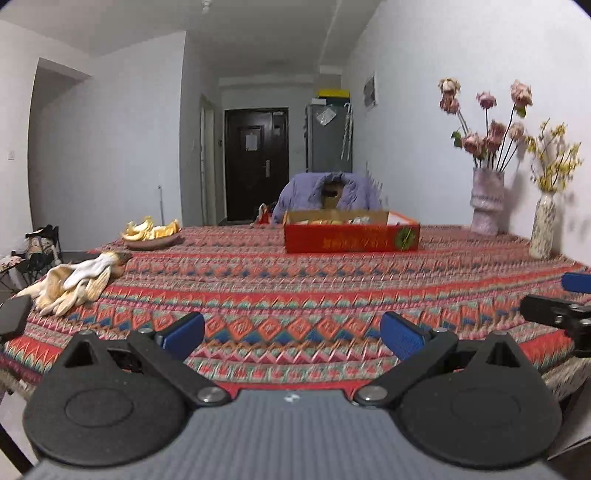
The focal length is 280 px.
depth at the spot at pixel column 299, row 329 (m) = 0.3
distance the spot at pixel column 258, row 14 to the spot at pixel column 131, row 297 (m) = 3.1
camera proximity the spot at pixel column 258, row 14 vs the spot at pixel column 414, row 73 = spot at pixel column 414, row 73
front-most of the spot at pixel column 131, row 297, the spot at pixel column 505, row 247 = spot at pixel column 131, row 297
